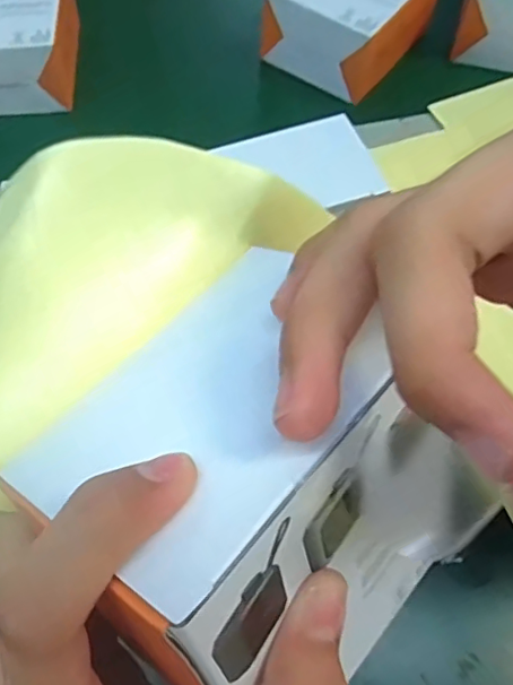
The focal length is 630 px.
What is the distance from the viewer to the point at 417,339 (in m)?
0.117

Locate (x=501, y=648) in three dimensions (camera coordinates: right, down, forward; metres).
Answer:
(0.127, 0.162, 0.338)

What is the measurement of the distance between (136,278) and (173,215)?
0.076 ft

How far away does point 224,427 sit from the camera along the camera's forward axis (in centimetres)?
13.9

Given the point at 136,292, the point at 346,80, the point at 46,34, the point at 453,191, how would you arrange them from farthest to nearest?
1. the point at 346,80
2. the point at 46,34
3. the point at 136,292
4. the point at 453,191

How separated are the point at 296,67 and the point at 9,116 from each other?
0.820 ft

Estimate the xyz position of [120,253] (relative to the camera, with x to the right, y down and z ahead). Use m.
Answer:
(-0.037, -0.023, 0.168)

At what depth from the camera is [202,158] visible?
0.614ft

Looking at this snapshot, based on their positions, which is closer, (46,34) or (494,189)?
(494,189)

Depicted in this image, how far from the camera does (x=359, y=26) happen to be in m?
0.510

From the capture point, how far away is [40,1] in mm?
512

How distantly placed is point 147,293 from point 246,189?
4.4 centimetres

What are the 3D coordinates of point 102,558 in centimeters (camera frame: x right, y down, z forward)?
(-2.9, 4.1, 11.3)

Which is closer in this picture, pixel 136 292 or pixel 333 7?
pixel 136 292

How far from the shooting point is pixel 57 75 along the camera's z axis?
51.8 centimetres

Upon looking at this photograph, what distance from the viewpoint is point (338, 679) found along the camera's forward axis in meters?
0.141

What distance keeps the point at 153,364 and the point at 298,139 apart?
10.51 inches

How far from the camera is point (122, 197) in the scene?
0.177 meters

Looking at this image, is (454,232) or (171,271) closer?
(454,232)

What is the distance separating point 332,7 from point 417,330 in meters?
0.478

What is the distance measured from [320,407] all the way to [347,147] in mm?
274

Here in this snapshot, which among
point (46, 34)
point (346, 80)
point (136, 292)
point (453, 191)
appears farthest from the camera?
point (346, 80)

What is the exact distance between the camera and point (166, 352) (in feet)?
0.510
